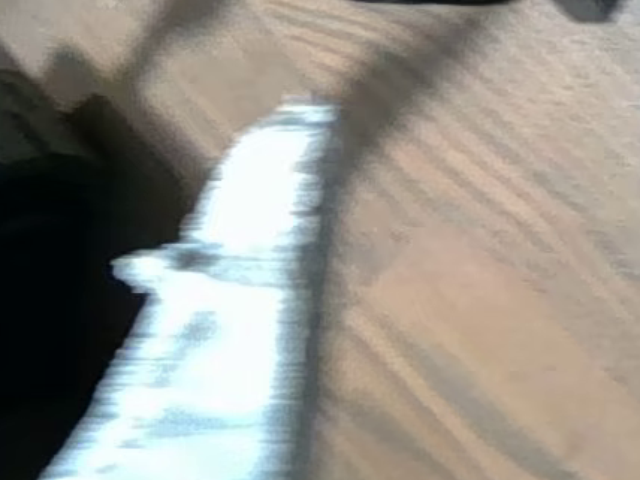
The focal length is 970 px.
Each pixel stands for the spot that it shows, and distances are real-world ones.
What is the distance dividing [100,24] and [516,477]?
27.3 cm

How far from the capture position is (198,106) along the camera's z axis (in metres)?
0.430

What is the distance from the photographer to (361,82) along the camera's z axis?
0.376 m

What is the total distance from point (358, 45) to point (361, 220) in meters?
0.071

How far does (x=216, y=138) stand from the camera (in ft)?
1.408

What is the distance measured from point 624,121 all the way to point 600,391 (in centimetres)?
10.2

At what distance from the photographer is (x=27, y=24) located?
0.485m

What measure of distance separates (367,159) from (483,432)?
0.393ft

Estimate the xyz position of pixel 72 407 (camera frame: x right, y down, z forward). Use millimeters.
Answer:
(-105, 72, 434)

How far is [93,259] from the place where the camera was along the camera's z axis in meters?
0.493

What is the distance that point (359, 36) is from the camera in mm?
372

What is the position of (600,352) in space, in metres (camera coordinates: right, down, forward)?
(0.103, 0.041, 0.348)

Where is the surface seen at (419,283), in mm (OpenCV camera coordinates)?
(41, 17, 387)

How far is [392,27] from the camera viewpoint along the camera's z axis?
36.2 cm

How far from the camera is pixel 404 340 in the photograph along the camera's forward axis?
0.399 meters

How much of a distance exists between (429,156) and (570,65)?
0.223 feet

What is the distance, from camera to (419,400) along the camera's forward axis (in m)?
0.404
